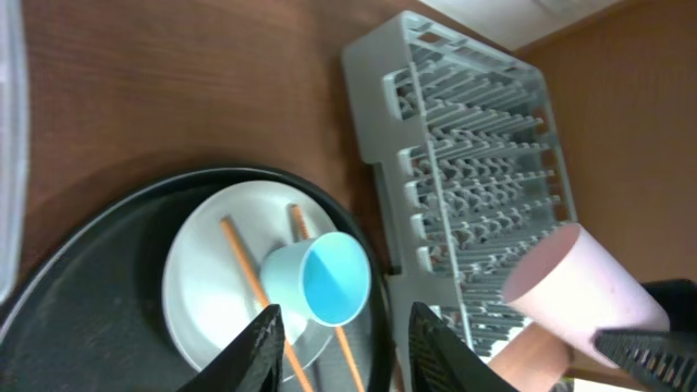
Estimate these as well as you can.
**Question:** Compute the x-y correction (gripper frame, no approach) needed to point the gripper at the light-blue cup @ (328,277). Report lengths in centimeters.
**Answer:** Left 1.9 cm / down 14.2 cm.

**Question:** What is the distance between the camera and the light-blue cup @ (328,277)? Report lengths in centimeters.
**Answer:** 33.3 cm.

